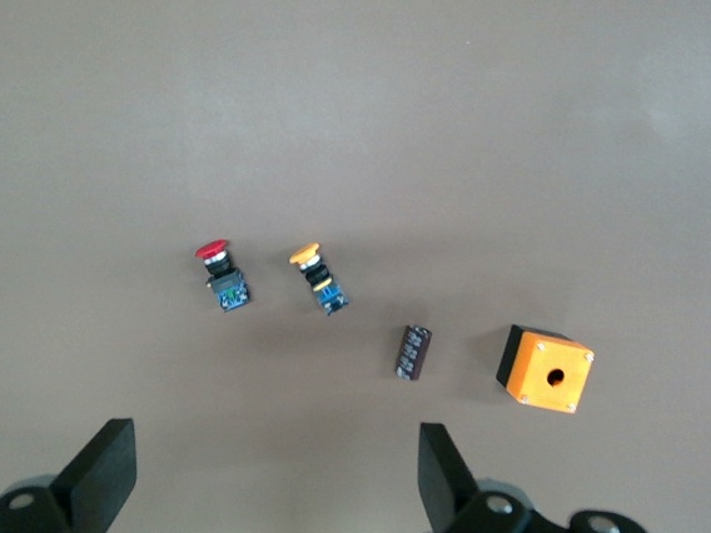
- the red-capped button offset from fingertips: 10.4 centimeters to the left, 2.3 centimeters up, 39.1 centimeters forward
